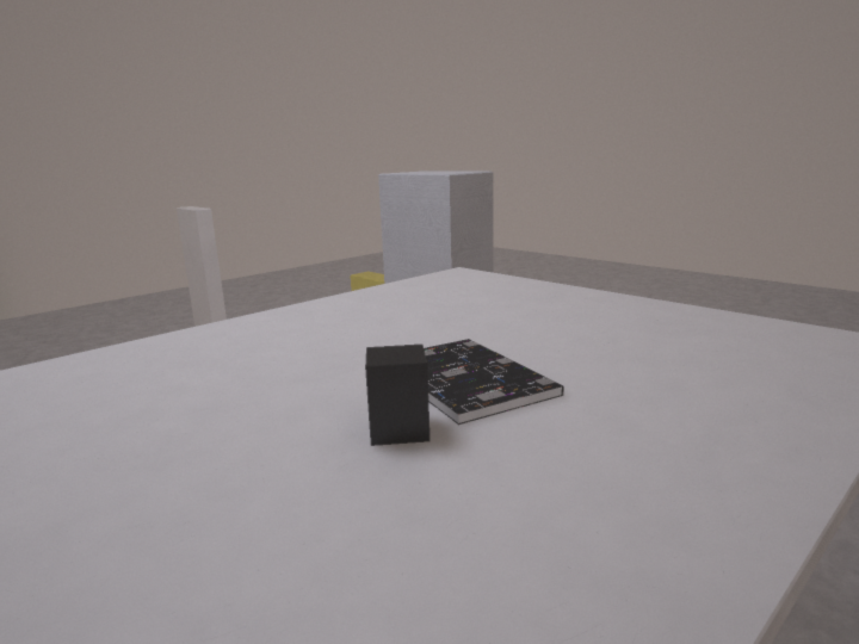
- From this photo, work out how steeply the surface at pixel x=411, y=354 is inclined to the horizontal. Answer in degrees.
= 0
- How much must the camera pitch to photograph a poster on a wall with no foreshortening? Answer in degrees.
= 17
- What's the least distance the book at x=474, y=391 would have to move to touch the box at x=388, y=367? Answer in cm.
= 2.4
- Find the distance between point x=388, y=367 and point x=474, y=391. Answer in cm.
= 16.8
